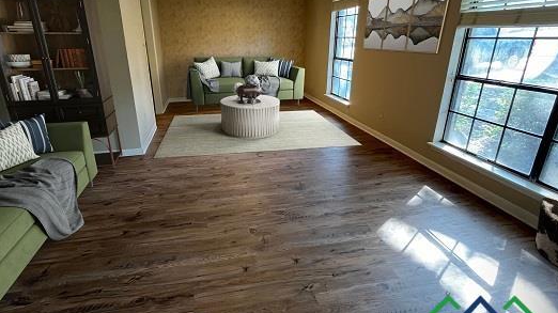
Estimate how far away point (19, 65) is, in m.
2.713
